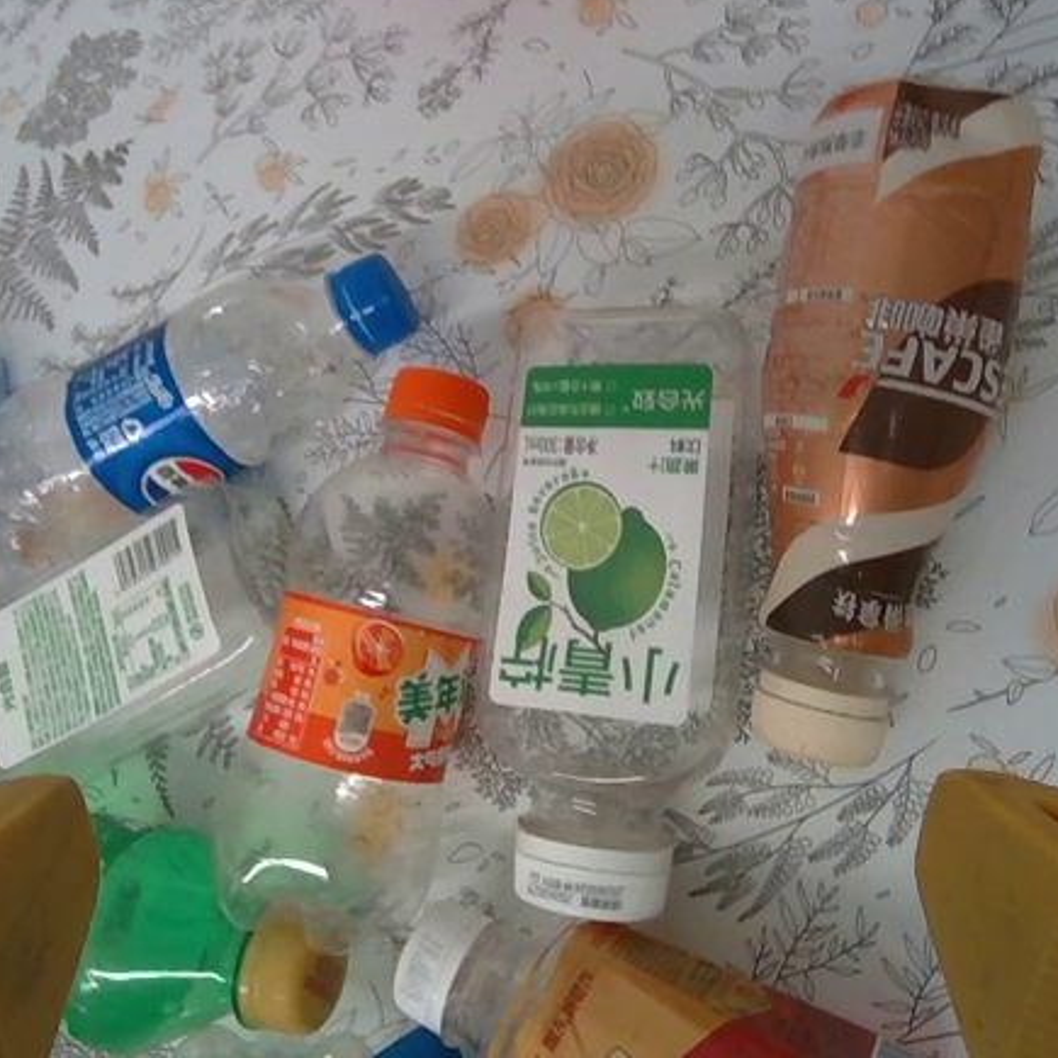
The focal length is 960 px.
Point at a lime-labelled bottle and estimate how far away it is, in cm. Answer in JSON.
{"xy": [609, 682], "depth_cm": 23.9}
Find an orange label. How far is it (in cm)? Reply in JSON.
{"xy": [366, 687], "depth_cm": 25.0}
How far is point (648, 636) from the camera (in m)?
0.24
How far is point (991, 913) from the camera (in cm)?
8.2
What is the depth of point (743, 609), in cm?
26.9
